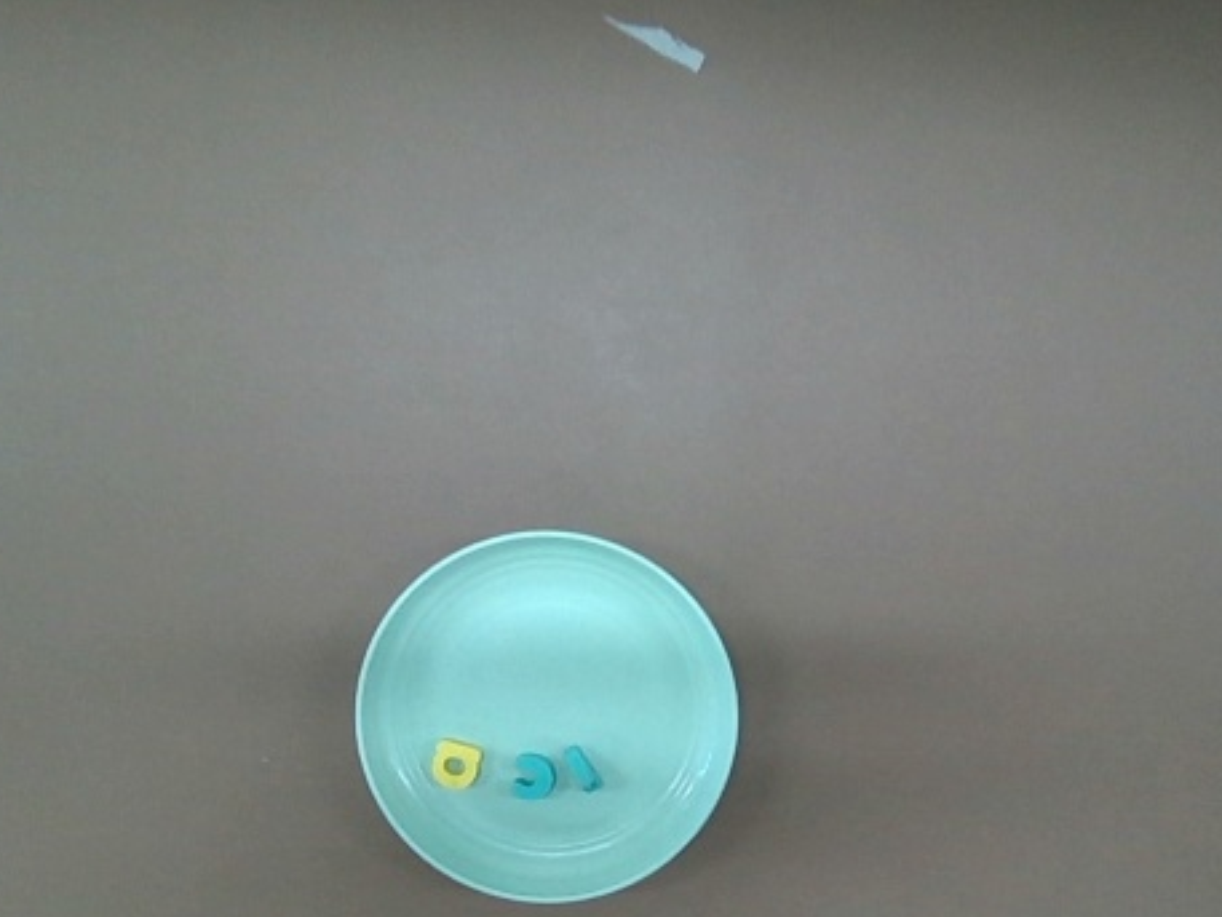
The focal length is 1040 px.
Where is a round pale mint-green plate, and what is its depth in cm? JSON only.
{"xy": [541, 640], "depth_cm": 55.4}
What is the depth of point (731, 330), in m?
0.543
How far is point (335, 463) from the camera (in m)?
0.544
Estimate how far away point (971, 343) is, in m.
0.548
